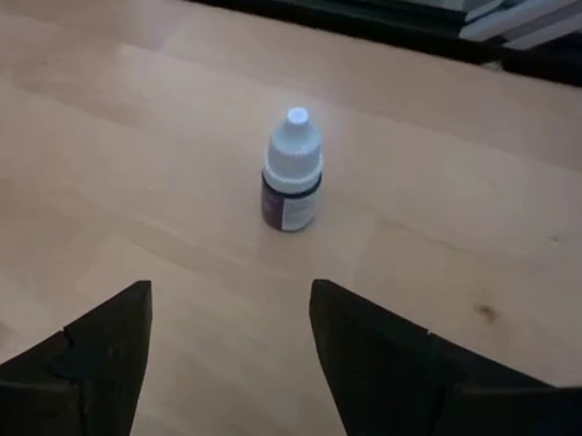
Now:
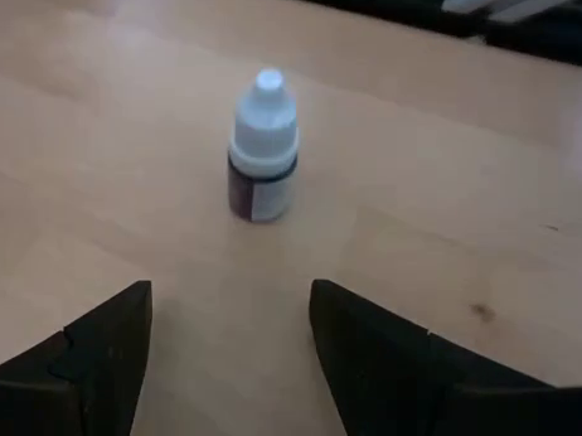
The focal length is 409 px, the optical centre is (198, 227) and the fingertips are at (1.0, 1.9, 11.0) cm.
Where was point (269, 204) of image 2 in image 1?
[297, 216]
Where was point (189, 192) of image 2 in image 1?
[227, 204]
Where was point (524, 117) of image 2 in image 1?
[534, 139]
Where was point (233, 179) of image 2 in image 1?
[266, 193]
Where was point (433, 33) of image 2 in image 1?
[450, 60]
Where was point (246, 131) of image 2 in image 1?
[277, 156]
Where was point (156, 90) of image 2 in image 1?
[197, 114]
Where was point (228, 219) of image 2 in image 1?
[261, 228]
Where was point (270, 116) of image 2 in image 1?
[297, 145]
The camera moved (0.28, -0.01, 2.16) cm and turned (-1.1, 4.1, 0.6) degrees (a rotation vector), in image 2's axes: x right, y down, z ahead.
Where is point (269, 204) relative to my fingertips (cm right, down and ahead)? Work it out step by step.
Same point in image 1: (297, 216)
Lens distortion: small
With the camera's turn undone = (297, 216) rotated by (1.1, -4.1, -0.6) degrees = (266, 207)
Parallax in x = 266 - 269 = -3 px, too small to triangulate
Estimated depth ≈ 11.9 cm
Right of the camera = (x - centre x) × depth / focal length = (269 - 198) × 11.9 / 409 = 2.1 cm
Down from the camera = (y - centre y) × depth / focal length = (204 - 227) × 11.9 / 409 = -0.7 cm
Offset = (right, down, depth) - fingertips = (2.1, -0.7, 11.9) - (1.0, 1.9, 11.0) = (1.1, -2.6, 0.9) cm
Between the fingers? no
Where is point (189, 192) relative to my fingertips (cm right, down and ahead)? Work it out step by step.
Same point in image 1: (227, 204)
Lens distortion: small
With the camera's turn undone = (227, 204) rotated by (1.1, -4.1, -0.6) degrees = (197, 196)
Parallax in x = 197 - 189 = 8 px, too small to triangulate
Estimated depth ≈ 13.6 cm
Right of the camera = (x - centre x) × depth / focal length = (189 - 198) × 13.6 / 409 = -0.3 cm
Down from the camera = (y - centre y) × depth / focal length = (192 - 227) × 13.6 / 409 = -1.2 cm
Offset = (right, down, depth) - fingertips = (-0.3, -1.2, 13.6) - (1.0, 1.9, 11.0) = (-1.3, -3.1, 2.6) cm
Between the fingers? no
